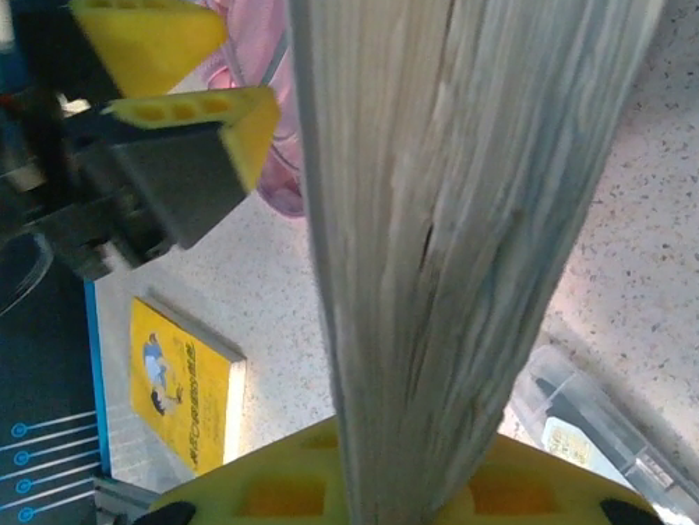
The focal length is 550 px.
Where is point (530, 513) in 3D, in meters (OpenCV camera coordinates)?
(0.024, 0.033, 0.072)

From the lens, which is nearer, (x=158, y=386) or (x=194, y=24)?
(x=194, y=24)

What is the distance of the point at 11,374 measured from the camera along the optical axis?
30.81 inches

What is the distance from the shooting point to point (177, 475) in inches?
24.63

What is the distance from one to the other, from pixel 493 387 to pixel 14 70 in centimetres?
21.5

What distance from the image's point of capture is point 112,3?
23.7 cm

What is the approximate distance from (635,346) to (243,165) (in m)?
0.199

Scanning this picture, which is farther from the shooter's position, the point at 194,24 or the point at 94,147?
the point at 194,24

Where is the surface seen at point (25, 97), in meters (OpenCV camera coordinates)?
(-0.113, -0.058, 0.195)

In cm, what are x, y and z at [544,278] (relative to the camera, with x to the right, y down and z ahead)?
(2.2, 0.2, 6.0)

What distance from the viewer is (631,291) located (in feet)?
0.835

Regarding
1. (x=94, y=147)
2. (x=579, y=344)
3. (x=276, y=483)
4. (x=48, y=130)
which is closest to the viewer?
(x=276, y=483)

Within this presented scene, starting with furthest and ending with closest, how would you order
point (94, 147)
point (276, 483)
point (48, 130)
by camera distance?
point (48, 130)
point (94, 147)
point (276, 483)

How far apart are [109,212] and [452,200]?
174 mm

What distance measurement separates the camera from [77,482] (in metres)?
0.816

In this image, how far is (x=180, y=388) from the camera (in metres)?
0.577

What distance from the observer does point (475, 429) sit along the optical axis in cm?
6.3

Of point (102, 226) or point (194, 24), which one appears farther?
point (194, 24)

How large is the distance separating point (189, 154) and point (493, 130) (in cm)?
15.3

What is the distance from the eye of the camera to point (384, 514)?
0.063 meters

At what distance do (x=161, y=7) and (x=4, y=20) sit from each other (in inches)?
3.29

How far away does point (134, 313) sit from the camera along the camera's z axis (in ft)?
2.093

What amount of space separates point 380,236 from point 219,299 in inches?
19.67
